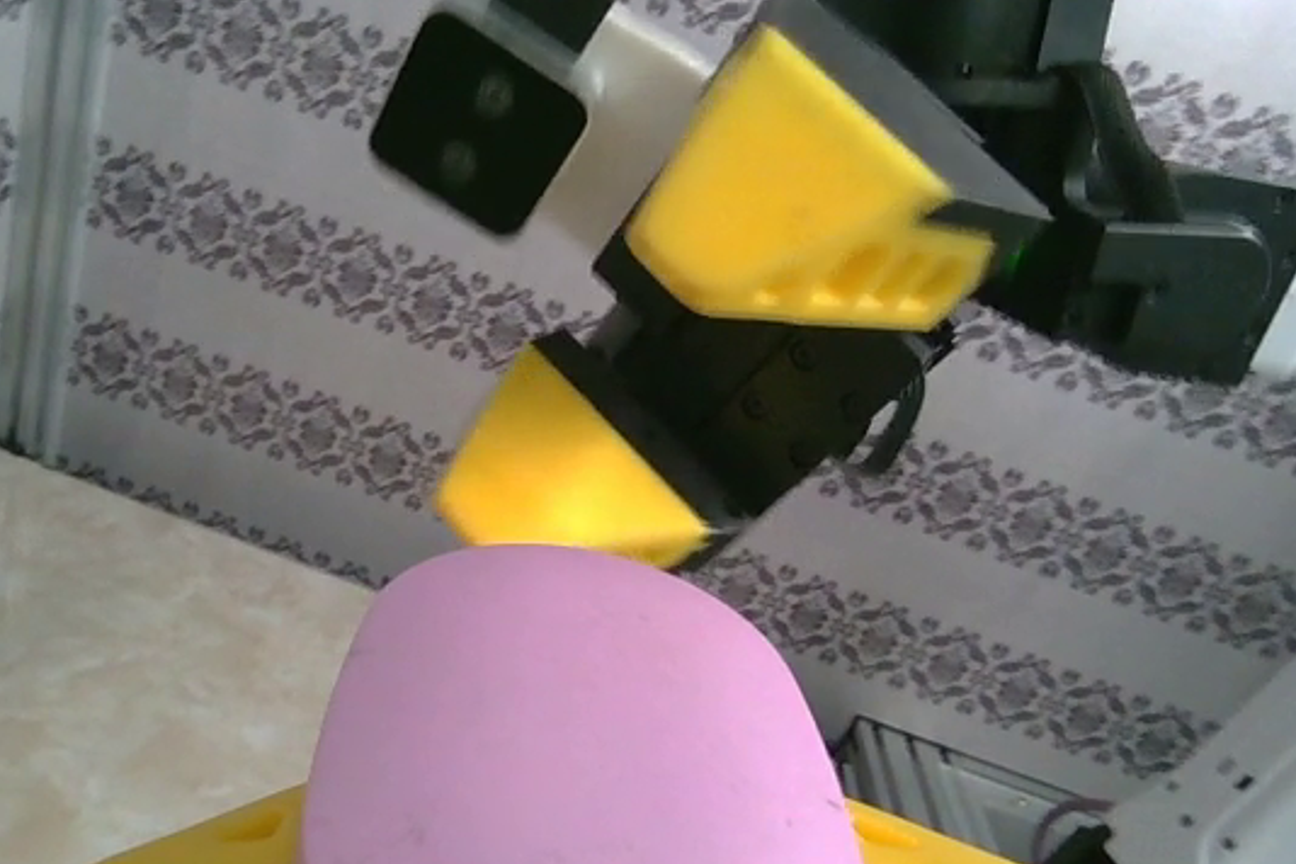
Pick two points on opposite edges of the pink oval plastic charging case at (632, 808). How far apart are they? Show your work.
Actual size ≈ 3.8 cm
Edge pixels: (307, 808), (845, 808)
Size in the image = 845 - 307 = 538 px
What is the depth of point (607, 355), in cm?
23.5
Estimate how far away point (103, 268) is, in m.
0.734
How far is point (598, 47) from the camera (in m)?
0.212
